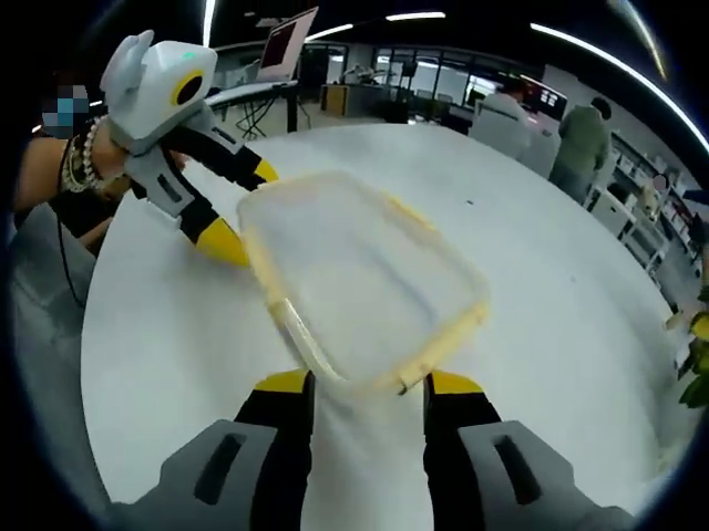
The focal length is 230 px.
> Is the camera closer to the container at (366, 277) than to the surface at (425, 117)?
Yes.
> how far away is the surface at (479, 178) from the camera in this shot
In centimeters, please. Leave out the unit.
44.2
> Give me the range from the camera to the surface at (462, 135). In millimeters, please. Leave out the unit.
819
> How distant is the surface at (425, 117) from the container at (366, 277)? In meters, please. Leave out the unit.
5.318
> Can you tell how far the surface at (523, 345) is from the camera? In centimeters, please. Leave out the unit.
17.4
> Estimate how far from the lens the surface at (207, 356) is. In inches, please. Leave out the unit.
5.6
